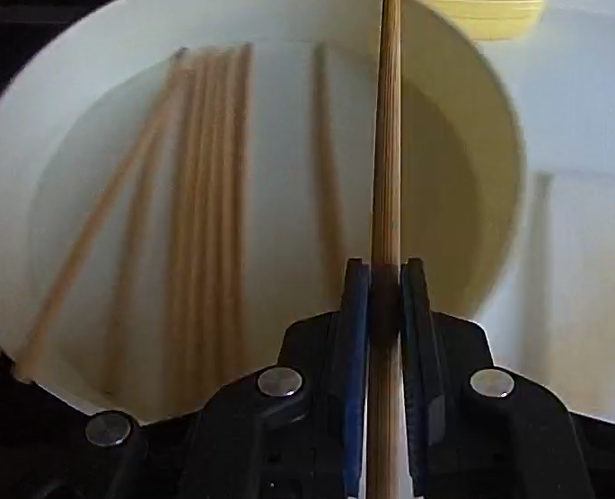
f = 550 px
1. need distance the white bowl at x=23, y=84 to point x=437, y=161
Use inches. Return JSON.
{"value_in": 9.8}
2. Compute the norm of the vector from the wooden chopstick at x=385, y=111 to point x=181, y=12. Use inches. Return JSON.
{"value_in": 9.6}
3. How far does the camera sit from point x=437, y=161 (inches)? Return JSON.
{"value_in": 12.0}
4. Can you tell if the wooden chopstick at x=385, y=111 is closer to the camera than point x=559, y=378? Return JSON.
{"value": true}
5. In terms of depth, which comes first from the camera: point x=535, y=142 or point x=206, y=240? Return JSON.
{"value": "point x=206, y=240"}
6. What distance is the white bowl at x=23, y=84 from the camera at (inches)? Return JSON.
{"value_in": 11.2}
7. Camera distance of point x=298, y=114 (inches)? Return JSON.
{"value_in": 12.8}
